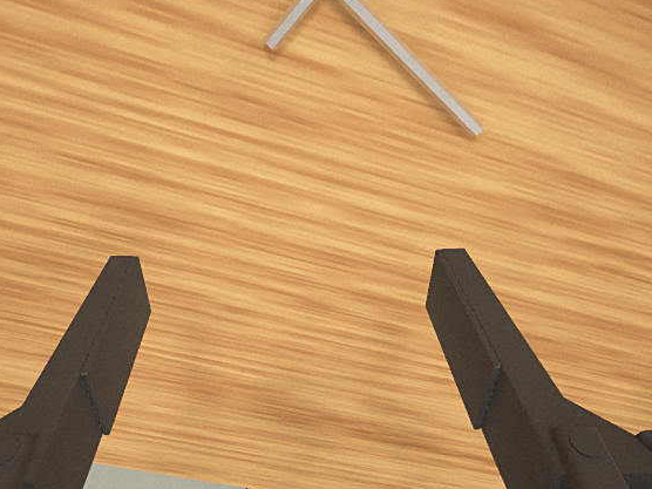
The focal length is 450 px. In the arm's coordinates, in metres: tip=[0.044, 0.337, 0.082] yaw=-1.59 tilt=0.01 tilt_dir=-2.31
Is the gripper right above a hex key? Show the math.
Hex key: at (378, 32)
Going straight down, the gripper lands at: (283, 179)
Error right in the image ≈ 0.032 m
Error up in the image ≈ 0.057 m
Image right, in the arm's axes = (cos(yaw), sin(yaw)) = (cos(-1.59), sin(-1.59)) = (-0.019, -1.000)
Image up, in the arm's axes = (-sin(yaw), cos(yaw)) = (1.000, -0.019)
Move = error right · image right + error up · image up = 0.032 · (-0.019, -1.000) + 0.057 · (1.000, -0.019) = (0.056, -0.033) m
Target = tip + move = (0.044, 0.337) + (0.056, -0.033) = (0.100, 0.304) m
Length of the move = √(0.056² + (-0.033)²) = 0.065 m
Lined up (within 0.02 m)? 0.065 ≥ 0.02, so no
